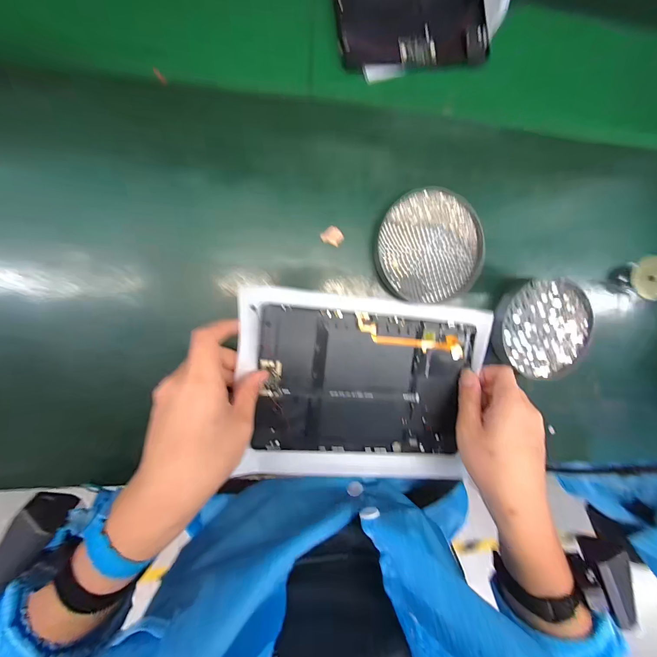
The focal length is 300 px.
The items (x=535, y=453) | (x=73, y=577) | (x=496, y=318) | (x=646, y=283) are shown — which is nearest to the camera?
(x=73, y=577)

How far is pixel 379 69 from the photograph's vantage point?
0.305m

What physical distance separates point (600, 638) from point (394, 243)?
41.2 centimetres

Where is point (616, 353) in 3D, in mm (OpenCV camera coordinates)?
(396, 35, 415)

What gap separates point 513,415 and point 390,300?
16.2 centimetres

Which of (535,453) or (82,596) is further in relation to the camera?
(535,453)

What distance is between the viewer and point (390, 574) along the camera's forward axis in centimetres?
27.9

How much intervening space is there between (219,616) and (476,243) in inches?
15.69

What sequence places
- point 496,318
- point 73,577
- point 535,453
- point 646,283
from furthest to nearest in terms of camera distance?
point 496,318
point 535,453
point 646,283
point 73,577

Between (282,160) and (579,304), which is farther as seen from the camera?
(579,304)

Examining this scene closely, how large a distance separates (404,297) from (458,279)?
0.209 feet

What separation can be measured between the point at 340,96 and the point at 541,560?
1.543ft

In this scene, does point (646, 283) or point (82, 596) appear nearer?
point (82, 596)

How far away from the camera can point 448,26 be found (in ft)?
1.018

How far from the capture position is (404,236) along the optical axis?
1.046ft

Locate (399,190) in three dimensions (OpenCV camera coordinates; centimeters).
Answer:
(7.4, -14.4, 31.6)

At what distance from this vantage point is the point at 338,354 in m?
0.328

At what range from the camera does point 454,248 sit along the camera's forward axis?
328 millimetres

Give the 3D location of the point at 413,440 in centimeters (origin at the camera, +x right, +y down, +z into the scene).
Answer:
(9.8, 13.0, 35.1)

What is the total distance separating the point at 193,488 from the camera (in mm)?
227

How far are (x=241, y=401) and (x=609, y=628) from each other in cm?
39.5

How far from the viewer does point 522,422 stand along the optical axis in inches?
11.33

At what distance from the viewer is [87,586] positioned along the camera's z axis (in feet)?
0.713
